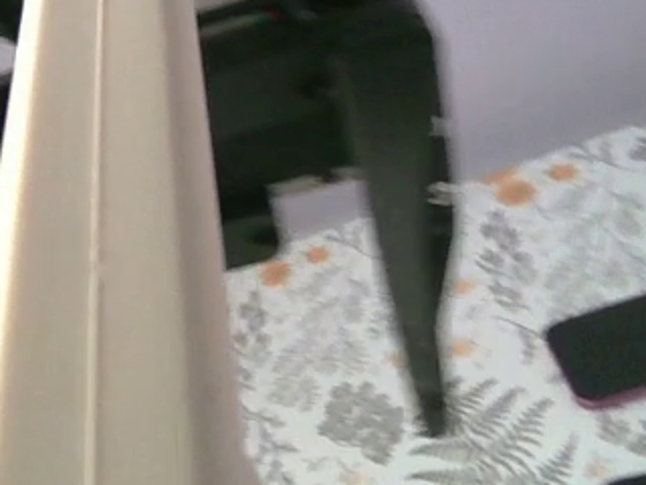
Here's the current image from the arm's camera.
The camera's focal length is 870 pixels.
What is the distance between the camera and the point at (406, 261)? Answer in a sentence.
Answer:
Measured from the camera, the point at (406, 261) is 6.9 inches away.
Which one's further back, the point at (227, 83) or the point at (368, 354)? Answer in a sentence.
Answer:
When the point at (227, 83) and the point at (368, 354) are compared by camera distance, the farther is the point at (368, 354).
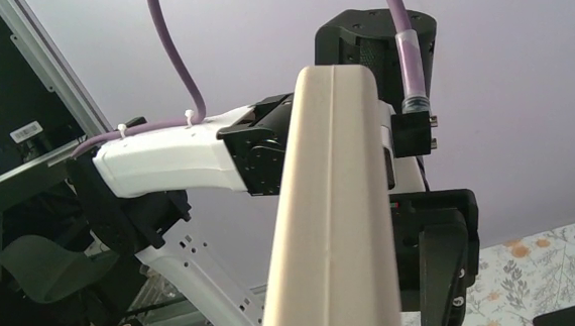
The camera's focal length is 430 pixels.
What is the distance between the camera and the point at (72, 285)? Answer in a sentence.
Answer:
Measured from the camera, the point at (72, 285) is 76.6 inches away.
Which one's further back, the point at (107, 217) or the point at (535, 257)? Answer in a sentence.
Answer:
When the point at (107, 217) and the point at (535, 257) are compared by camera distance, the farther is the point at (535, 257).
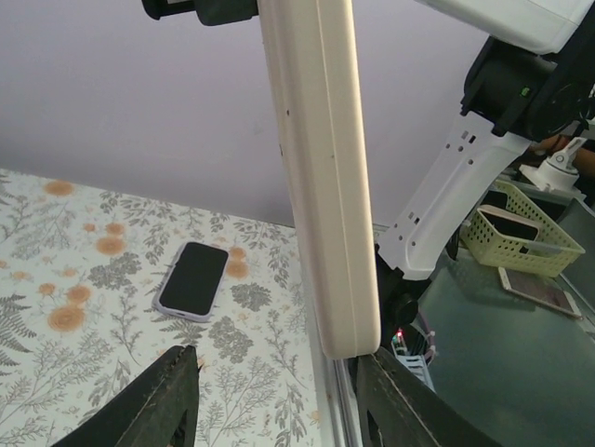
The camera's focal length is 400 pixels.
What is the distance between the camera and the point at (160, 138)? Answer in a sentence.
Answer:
Measured from the camera, the point at (160, 138) is 28.3 inches away.
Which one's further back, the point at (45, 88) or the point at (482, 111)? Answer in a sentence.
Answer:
When the point at (45, 88) and the point at (482, 111) are compared by camera distance, the farther is the point at (45, 88).
